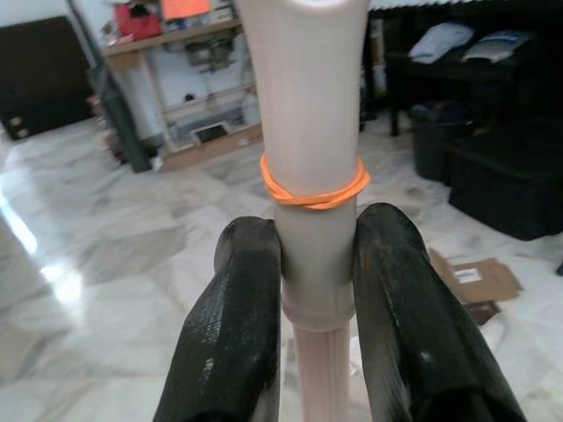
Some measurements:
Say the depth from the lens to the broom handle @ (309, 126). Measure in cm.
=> 7.3 cm
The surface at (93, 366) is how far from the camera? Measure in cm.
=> 107.7 cm
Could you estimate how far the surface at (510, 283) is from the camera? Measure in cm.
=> 102.7 cm
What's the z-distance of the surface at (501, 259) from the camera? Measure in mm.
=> 1127 mm
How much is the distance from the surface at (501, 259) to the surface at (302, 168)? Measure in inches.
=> 49.2 in
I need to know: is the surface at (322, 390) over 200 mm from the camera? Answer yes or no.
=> no
